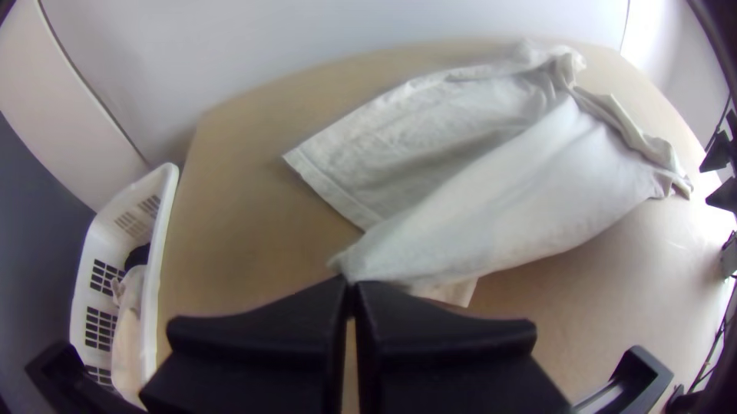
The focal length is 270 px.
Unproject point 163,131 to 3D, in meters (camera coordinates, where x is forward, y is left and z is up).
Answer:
(0.608, 0.546, 0.237)

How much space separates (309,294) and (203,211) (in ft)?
1.022

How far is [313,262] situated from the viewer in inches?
9.86

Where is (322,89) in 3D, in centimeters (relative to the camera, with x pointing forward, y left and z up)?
(41.1, 4.5, 20.7)

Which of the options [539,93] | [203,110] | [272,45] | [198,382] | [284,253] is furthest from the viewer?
[203,110]

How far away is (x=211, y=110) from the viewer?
0.486m

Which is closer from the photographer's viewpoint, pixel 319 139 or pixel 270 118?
pixel 319 139

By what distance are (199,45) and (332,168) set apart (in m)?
0.487

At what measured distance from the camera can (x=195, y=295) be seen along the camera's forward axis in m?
0.259

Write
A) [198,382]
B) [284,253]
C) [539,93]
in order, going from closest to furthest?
[198,382] → [284,253] → [539,93]

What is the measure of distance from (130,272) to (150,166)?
19.33 inches

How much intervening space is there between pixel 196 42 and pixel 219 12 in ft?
0.299

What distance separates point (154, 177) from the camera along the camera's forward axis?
40.0 cm

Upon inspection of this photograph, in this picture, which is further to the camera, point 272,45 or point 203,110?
point 203,110

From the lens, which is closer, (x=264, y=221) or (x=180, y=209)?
(x=264, y=221)

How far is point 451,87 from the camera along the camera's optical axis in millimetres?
345

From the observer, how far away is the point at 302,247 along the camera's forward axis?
26.2 centimetres

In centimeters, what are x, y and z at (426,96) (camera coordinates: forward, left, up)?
(34.0, -10.9, 16.4)

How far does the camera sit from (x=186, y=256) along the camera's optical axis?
0.954 feet

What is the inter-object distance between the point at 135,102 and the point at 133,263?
439 millimetres

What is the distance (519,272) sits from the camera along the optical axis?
19.9 cm

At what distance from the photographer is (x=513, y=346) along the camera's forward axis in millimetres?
37

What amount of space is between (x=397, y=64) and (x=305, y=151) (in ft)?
0.815
